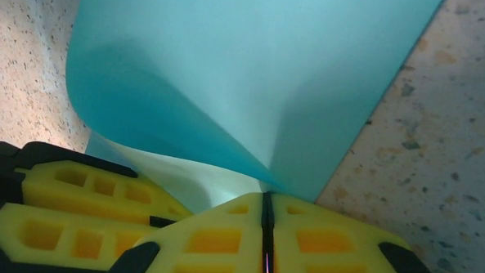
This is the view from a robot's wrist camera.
Input: What horizontal-and-vertical displacement aligns the gripper with the paper at 270,13? Measure in metres.
Output: 0.00 m to the right, 0.05 m up
